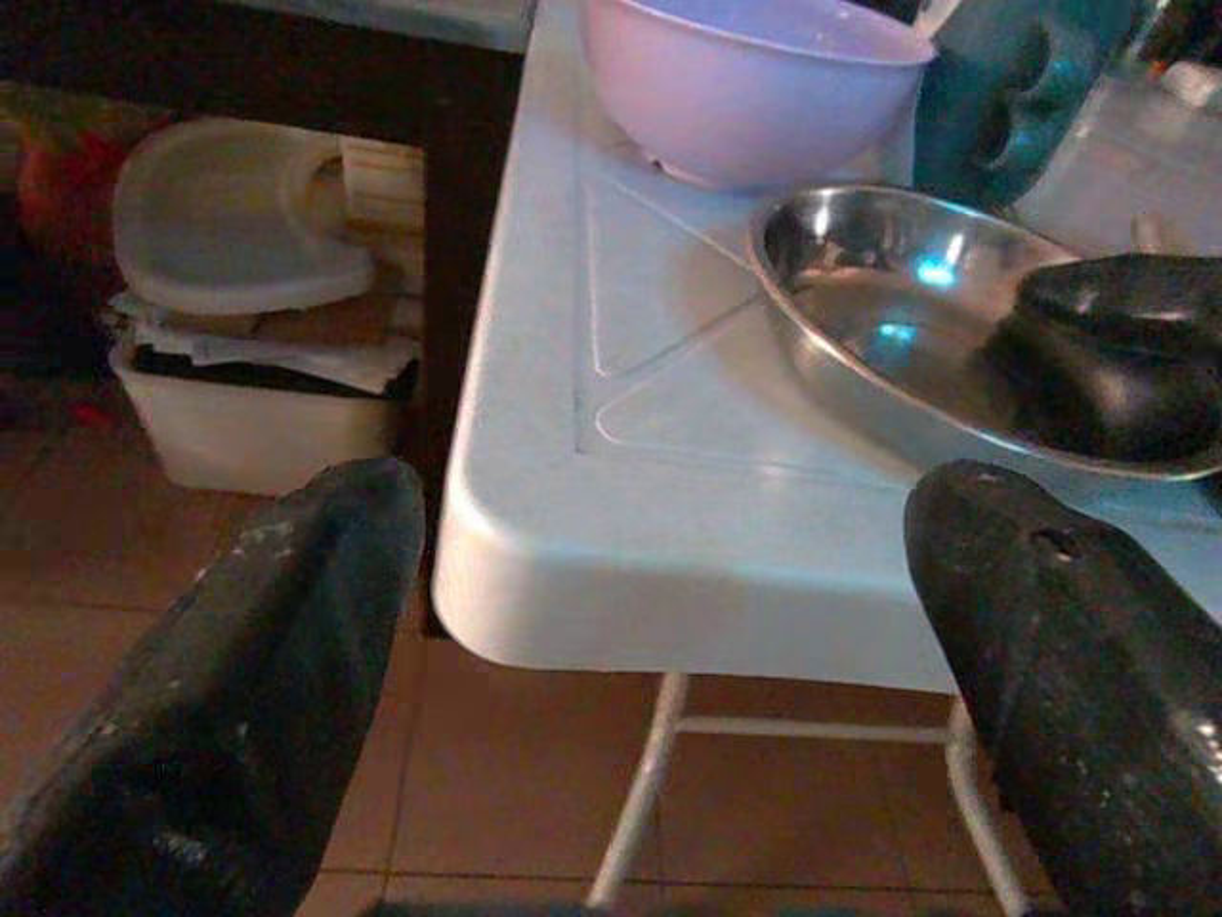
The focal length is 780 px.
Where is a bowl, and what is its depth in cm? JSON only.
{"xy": [760, 94], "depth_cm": 26.1}
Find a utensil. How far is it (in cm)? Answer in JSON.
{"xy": [888, 281], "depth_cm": 27.3}
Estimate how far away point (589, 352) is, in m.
0.21
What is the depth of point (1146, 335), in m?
0.22
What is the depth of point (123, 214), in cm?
89.3
